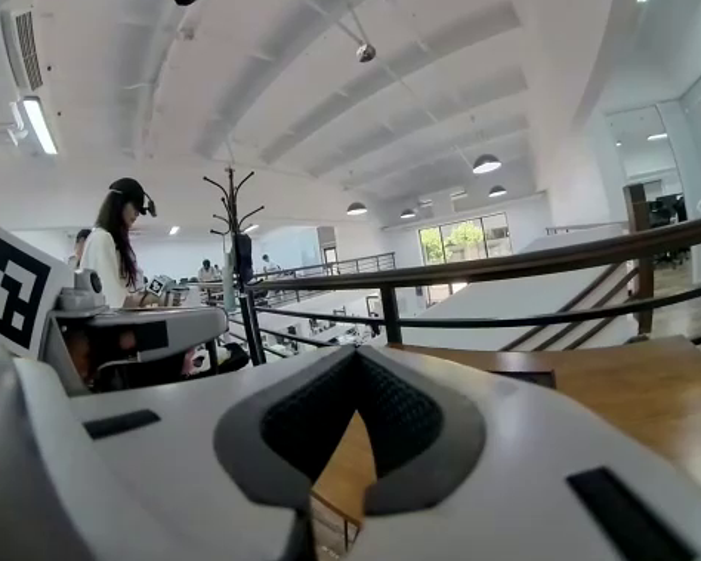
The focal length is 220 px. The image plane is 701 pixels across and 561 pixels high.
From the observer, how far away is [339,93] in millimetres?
3075

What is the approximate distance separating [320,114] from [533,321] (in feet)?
14.896

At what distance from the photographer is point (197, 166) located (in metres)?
4.015

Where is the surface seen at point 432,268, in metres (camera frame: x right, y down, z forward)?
(0.326, -0.042, 0.861)

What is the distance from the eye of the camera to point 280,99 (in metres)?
2.921

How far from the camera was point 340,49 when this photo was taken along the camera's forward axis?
2041 mm

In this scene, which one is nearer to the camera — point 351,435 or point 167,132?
point 351,435

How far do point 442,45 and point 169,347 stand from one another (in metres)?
3.974

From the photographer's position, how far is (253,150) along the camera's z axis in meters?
4.337

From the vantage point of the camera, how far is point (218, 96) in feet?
8.013

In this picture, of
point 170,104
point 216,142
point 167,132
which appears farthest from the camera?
point 216,142

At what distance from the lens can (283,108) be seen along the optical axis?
3168mm

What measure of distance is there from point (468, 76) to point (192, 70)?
4218 mm

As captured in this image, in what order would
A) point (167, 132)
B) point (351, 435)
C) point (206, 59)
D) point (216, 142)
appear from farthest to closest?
point (216, 142)
point (167, 132)
point (206, 59)
point (351, 435)

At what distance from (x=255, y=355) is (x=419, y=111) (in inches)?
192.86

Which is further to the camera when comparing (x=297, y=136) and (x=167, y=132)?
(x=297, y=136)

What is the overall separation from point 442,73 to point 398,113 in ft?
4.199

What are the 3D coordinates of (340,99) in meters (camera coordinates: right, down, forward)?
(-0.189, -3.173, 3.195)

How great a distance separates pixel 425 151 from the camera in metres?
4.992

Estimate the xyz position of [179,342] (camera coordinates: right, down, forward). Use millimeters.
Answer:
(-121, 48, 140)

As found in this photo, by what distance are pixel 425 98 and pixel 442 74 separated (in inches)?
26.47

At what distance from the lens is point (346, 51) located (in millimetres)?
2079

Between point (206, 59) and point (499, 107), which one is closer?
point (206, 59)
